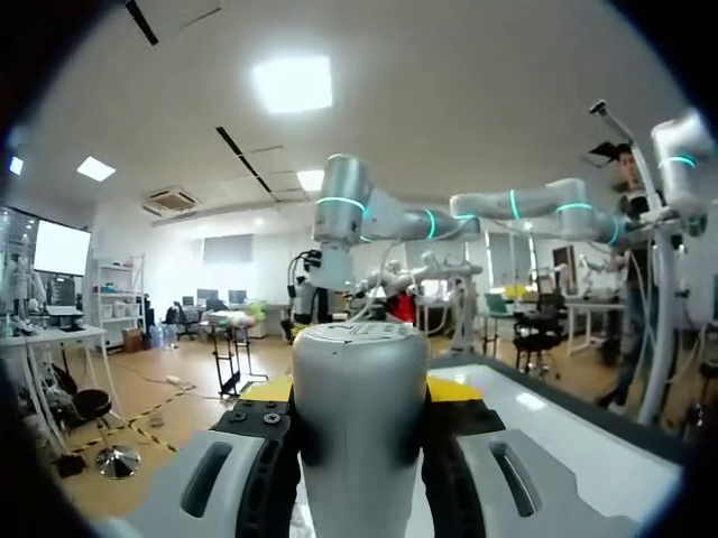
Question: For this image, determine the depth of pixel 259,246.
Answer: Approx. 471.1 cm.

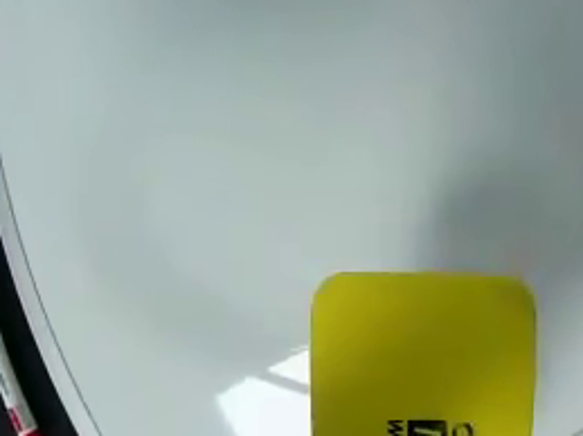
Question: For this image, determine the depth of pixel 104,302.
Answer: Approx. 24.6 cm.

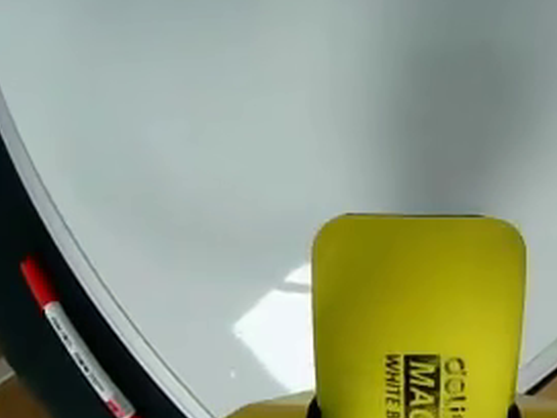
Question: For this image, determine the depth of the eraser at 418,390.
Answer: Approx. 8.6 cm.

